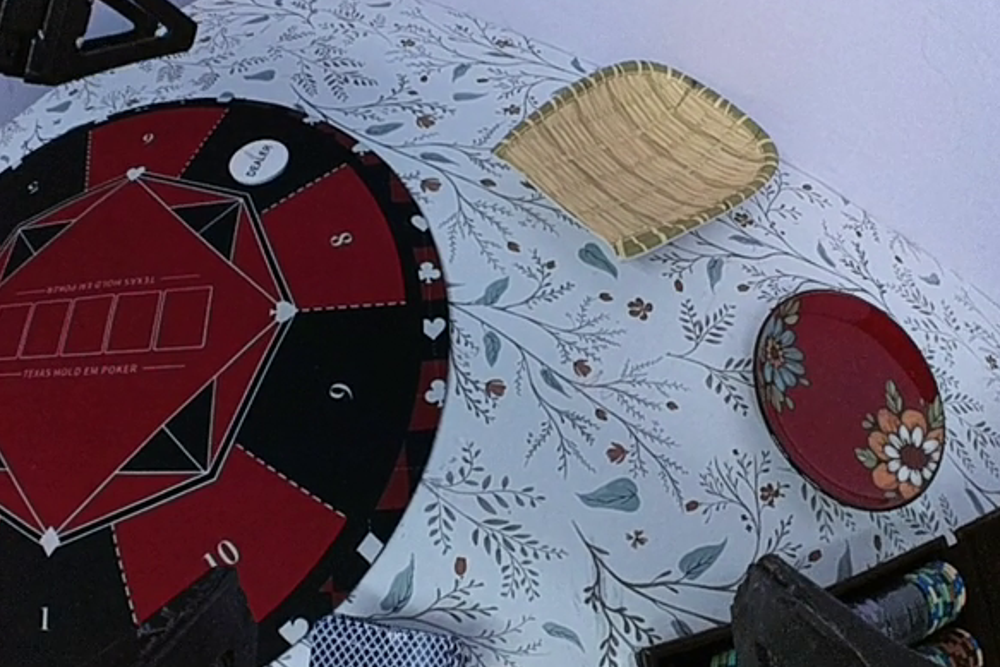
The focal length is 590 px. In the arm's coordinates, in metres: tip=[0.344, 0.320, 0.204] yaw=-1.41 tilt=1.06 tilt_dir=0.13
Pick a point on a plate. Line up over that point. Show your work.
Plate: at (848, 388)
Spot straight below the gripper: (469, 642)
Error right in the image ≈ 0.248 m
Error up in the image ≈ 0.133 m
Image right, in the arm's axes = (cos(yaw), sin(yaw)) = (cos(-1.41), sin(-1.41)) = (0.160, -0.987)
Image up, in the arm's axes = (-sin(yaw), cos(yaw)) = (0.987, 0.160)
Move = error right × image right + error up × image up = 0.248 × (0.160, -0.987) + 0.133 × (0.987, 0.160) = (0.171, -0.223) m
Goal = tip + move = (0.344, 0.320) + (0.171, -0.223) = (0.515, 0.097) m
Distance to move = √(0.171² + (-0.223)²) = 0.281 m
Lined up to begin with (within 0.02 m)? 0.281 ≥ 0.02, so no
